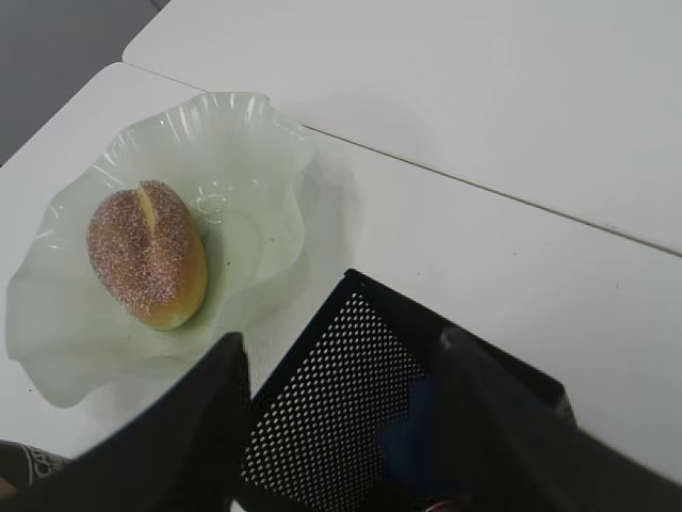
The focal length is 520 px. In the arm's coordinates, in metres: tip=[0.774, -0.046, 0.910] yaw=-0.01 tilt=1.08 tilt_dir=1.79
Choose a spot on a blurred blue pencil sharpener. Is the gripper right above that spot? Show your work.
Blurred blue pencil sharpener: at (421, 428)
Where the gripper would land: (459, 459)
Error right in the picture ~ -0.008 m
Error up in the picture ~ 0.007 m
Picture right, in the arm's axes = (cos(yaw), sin(yaw)) = (cos(-0.01), sin(-0.01)) = (1.000, -0.010)
Picture up, in the arm's axes = (-sin(yaw), cos(yaw)) = (0.010, 1.000)
Move = error right * picture right + error up * picture up = -0.008 * (1.000, -0.010) + 0.007 * (0.010, 1.000) = (-0.008, 0.007) m
Target = tip + move = (0.774, -0.046) + (-0.008, 0.007) = (0.766, -0.039) m
Length of the move = sqrt((-0.008)**2 + 0.007**2) = 0.011 m
Lined up (within 0.02 m)? 0.011 < 0.02, so yes
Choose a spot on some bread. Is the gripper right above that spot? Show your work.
Bread: at (147, 253)
Where the gripper would land: (459, 459)
Error right in the picture ~ -0.155 m
Error up in the picture ~ 0.119 m
Picture right, in the arm's axes = (cos(yaw), sin(yaw)) = (cos(-0.01), sin(-0.01)) = (1.000, -0.010)
Picture up, in the arm's axes = (-sin(yaw), cos(yaw)) = (0.010, 1.000)
Move = error right * picture right + error up * picture up = -0.155 * (1.000, -0.010) + 0.119 * (0.010, 1.000) = (-0.154, 0.121) m
Target = tip + move = (0.774, -0.046) + (-0.154, 0.121) = (0.620, 0.075) m
Length of the move = sqrt((-0.154)**2 + 0.121**2) = 0.196 m
Lined up (within 0.02 m)? 0.196 >= 0.02, so no
